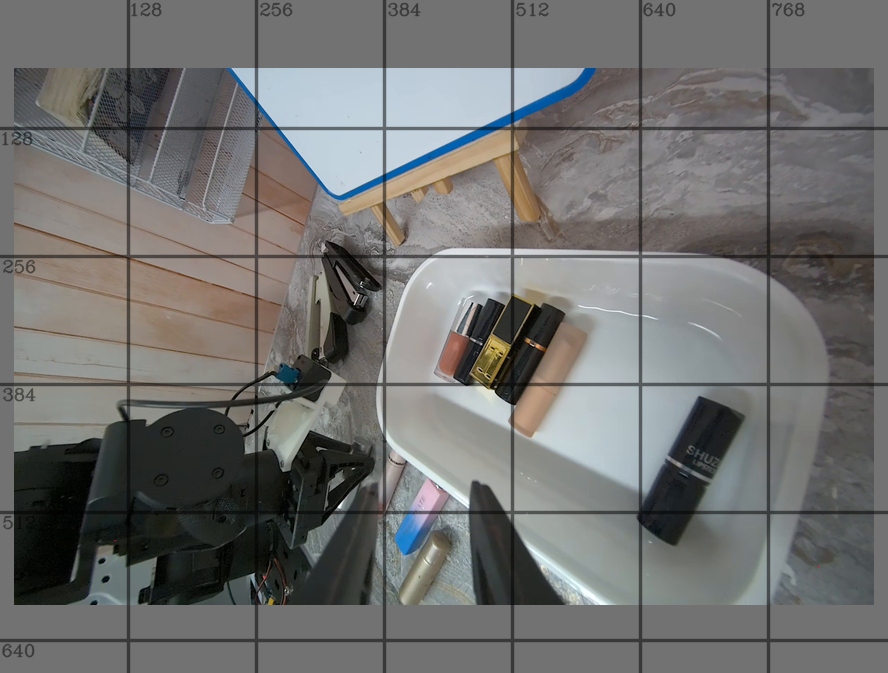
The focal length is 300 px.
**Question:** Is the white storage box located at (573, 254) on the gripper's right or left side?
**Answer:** right

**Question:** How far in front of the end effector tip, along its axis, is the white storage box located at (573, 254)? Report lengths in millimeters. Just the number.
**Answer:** 119

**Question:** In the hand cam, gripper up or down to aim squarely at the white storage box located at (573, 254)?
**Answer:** up

